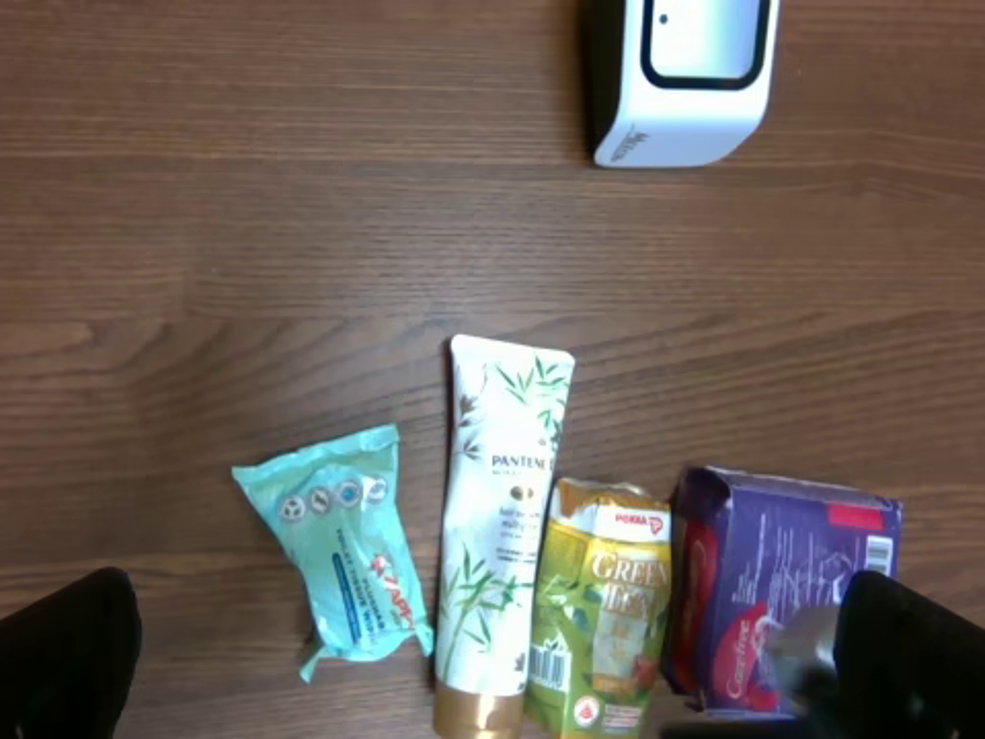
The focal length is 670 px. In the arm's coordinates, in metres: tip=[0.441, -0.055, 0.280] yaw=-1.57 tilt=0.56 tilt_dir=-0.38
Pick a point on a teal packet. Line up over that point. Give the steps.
Teal packet: pixel (321, 491)
Where the gripper would land: (361, 463)
Gap right in the image ≈ -0.020 m
Gap up in the image ≈ -0.014 m
Image right, in the arm's axes = (cos(yaw), sin(yaw)) = (cos(-1.57), sin(-1.57)) = (0.001, -1.000)
Image up, in the arm's axes = (-sin(yaw), cos(yaw)) = (1.000, 0.001)
Move = gap right * image right + gap up * image up = -0.020 * (0.001, -1.000) + (-0.014) * (1.000, 0.001) = (-0.014, 0.020) m
New position = tip + move = (0.441, -0.055) + (-0.014, 0.020) = (0.427, -0.035) m
Distance to move = sqrt((-0.014)^2 + 0.020^2) = 0.024 m
Lined up already (within 0.02 m)? 0.024 >= 0.02, so no
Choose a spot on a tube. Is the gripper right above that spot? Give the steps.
Tube: pixel (507, 376)
Where the gripper would land: (361, 463)
Gap right in the image ≈ 0.080 m
Gap up in the image ≈ 0.048 m
Image right, in the arm's axes = (cos(yaw), sin(yaw)) = (cos(-1.57), sin(-1.57)) = (0.001, -1.000)
Image up, in the arm's axes = (-sin(yaw), cos(yaw)) = (1.000, 0.001)
Move = gap right * image right + gap up * image up = 0.080 * (0.001, -1.000) + 0.048 * (1.000, 0.001) = (0.048, -0.080) m
New position = tip + move = (0.441, -0.055) + (0.048, -0.080) = (0.489, -0.135) m
Distance to move = sqrt(0.048^2 + (-0.080)^2) = 0.093 m
Lined up (within 0.02 m)? 0.093 >= 0.02, so no
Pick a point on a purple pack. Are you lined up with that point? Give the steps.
Purple pack: pixel (776, 536)
Where the gripper would land: (361, 463)
Gap right in the image ≈ 0.224 m
Gap up in the image ≈ -0.039 m
Image right, in the arm's axes = (cos(yaw), sin(yaw)) = (cos(-1.57), sin(-1.57)) = (0.001, -1.000)
Image up, in the arm's axes = (-sin(yaw), cos(yaw)) = (1.000, 0.001)
Move = gap right * image right + gap up * image up = 0.224 * (0.001, -1.000) + (-0.039) * (1.000, 0.001) = (-0.039, -0.224) m
New position = tip + move = (0.441, -0.055) + (-0.039, -0.224) = (0.402, -0.279) m
Distance to move = sqrt((-0.039)^2 + (-0.224)^2) = 0.227 m
Lined up (within 0.02 m)? 0.227 >= 0.02, so no
